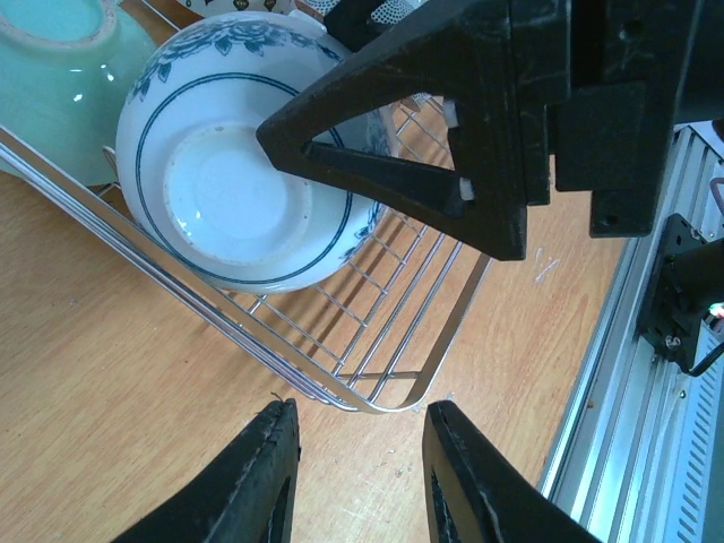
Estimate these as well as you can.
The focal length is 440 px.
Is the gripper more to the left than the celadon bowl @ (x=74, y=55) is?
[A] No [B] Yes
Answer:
[A] No
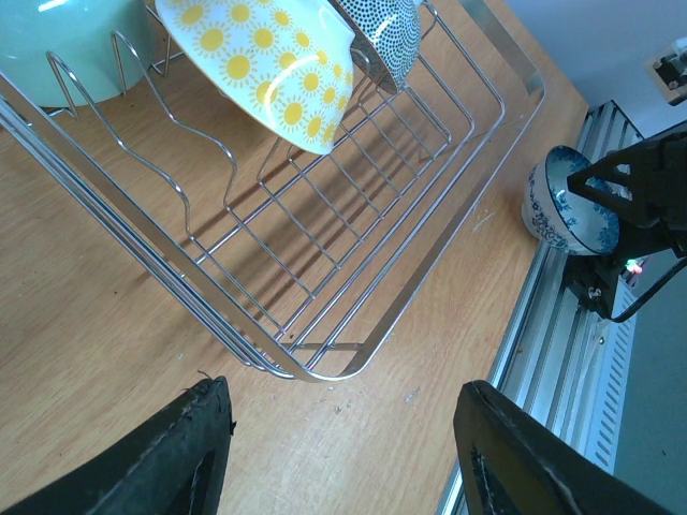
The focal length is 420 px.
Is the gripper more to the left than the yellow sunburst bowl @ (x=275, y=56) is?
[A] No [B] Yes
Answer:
[A] No
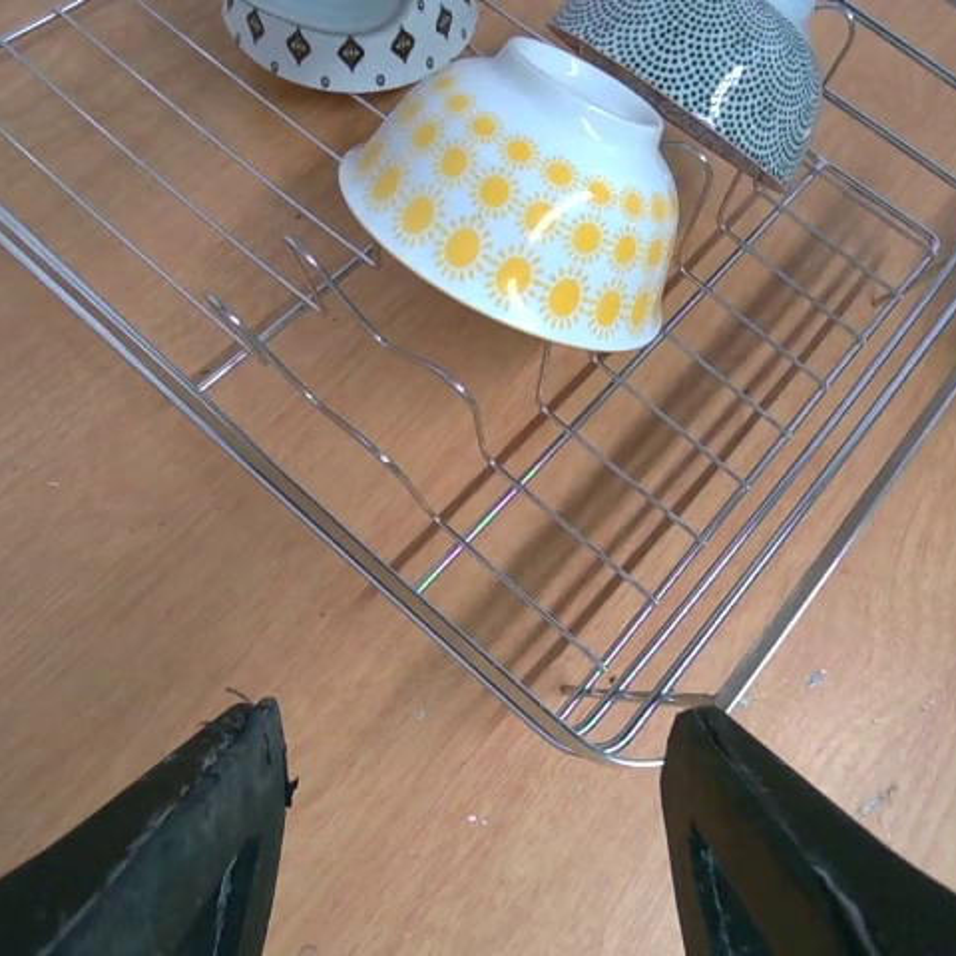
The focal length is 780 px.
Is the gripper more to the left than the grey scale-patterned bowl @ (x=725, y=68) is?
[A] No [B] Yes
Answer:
[B] Yes
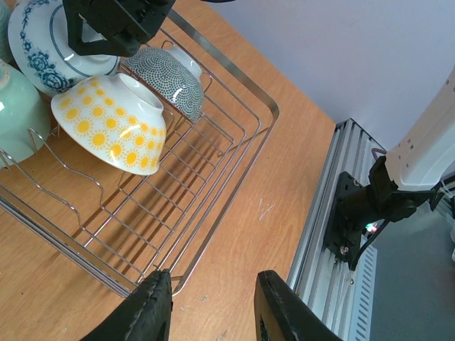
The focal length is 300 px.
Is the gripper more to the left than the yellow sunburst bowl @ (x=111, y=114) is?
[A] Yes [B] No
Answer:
[B] No
